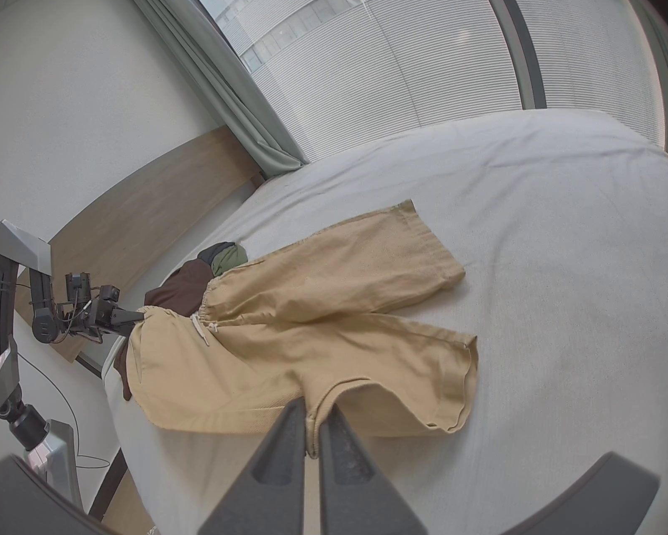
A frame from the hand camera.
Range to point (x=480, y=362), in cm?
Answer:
16.1 centimetres
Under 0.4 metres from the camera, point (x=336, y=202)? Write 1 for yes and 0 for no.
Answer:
0
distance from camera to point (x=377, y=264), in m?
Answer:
0.297 metres
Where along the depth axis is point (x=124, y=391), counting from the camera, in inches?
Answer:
12.3 inches
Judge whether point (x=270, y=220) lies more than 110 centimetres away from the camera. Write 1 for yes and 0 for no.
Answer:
0
